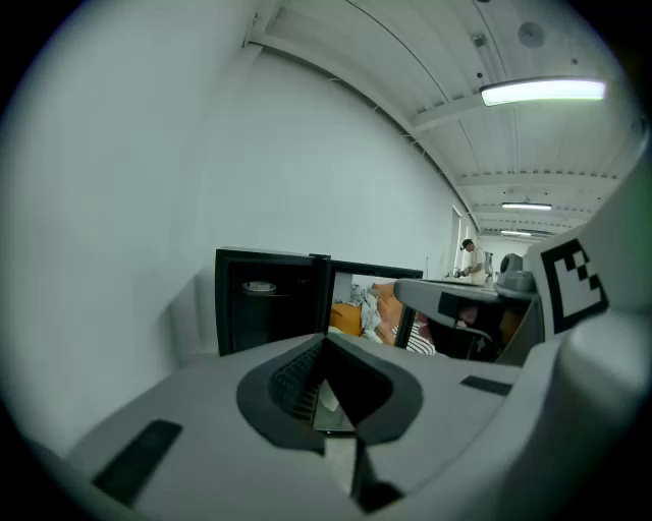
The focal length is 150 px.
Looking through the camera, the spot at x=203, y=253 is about 71.9 cm away.
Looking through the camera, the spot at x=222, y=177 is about 72.1 cm away.
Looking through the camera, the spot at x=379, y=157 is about 138.5 cm away.
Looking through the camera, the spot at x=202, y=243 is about 70.9 cm away.
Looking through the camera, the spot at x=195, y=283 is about 70.5 cm away.
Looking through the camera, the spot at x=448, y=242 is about 274.4 cm away.
